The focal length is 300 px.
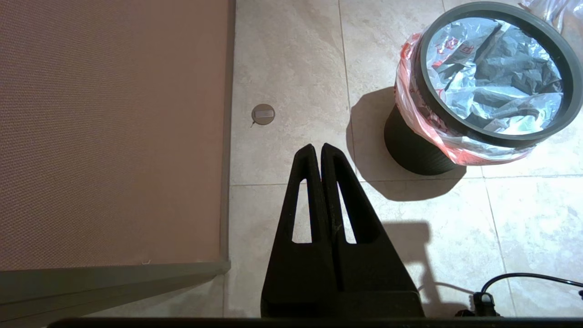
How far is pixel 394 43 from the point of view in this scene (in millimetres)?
816

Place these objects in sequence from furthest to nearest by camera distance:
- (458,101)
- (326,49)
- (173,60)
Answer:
(326,49) → (458,101) → (173,60)

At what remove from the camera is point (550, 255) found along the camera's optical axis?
2.092ft

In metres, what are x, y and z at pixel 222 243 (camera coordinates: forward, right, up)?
(0.594, -0.138, -0.149)

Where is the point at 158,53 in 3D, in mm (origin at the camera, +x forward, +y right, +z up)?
(373, -168, 146)

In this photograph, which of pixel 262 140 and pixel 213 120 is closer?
pixel 213 120

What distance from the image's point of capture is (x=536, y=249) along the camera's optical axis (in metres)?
0.642

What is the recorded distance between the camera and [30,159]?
0.196 m

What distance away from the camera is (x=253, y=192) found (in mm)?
686

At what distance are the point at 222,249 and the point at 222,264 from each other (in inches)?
1.26

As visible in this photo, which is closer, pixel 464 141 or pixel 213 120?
pixel 464 141

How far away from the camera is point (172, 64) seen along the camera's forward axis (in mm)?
406

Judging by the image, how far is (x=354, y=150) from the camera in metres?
0.719

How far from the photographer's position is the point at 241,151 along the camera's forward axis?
28.16 inches

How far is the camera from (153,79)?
1.157ft

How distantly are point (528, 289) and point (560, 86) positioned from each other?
0.420 metres

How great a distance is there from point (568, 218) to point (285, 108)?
2.293ft

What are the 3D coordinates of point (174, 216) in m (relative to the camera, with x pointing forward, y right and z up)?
(0.386, -0.153, -0.062)

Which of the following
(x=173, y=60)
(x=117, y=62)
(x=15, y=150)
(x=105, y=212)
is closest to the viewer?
(x=15, y=150)

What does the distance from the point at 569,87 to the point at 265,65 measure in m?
0.624

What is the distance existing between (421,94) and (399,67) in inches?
2.75

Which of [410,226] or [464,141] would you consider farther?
[410,226]

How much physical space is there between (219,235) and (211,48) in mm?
374
